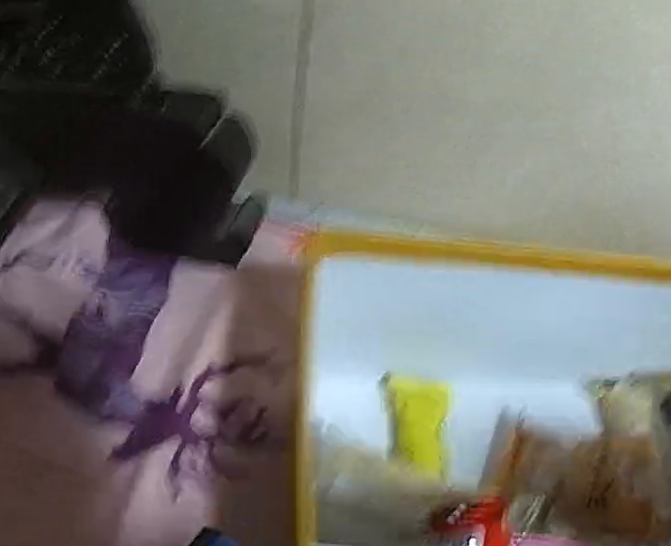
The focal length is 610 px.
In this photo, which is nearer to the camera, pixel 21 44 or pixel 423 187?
pixel 21 44

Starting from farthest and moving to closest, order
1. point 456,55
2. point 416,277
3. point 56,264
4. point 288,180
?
point 288,180
point 56,264
point 456,55
point 416,277

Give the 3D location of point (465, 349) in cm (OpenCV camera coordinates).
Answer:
(7.2, 4.2, 33.1)

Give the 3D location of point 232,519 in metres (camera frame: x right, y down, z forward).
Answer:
(-0.057, 0.122, 0.292)

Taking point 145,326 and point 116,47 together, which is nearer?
point 116,47

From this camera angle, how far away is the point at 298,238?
17.26 inches

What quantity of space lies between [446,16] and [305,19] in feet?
0.289

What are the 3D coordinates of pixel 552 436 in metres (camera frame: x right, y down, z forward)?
(0.119, 0.090, 0.314)

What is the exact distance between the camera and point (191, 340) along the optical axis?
371 millimetres

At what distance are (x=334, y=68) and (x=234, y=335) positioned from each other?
0.592 ft

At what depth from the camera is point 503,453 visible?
1.042 ft

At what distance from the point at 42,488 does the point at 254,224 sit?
0.695 feet

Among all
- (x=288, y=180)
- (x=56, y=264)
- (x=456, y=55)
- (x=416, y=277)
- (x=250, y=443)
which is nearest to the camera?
(x=416, y=277)

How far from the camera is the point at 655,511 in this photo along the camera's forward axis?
26.8 centimetres

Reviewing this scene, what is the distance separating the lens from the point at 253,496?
0.301 metres

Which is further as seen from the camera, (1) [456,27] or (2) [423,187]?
(2) [423,187]

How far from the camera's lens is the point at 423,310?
0.309 m

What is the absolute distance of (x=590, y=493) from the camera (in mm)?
276

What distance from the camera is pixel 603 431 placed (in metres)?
0.325

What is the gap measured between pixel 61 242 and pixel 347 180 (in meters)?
0.216

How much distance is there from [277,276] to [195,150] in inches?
4.28

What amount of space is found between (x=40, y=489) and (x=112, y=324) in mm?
116

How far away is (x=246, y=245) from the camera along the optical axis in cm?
40.8
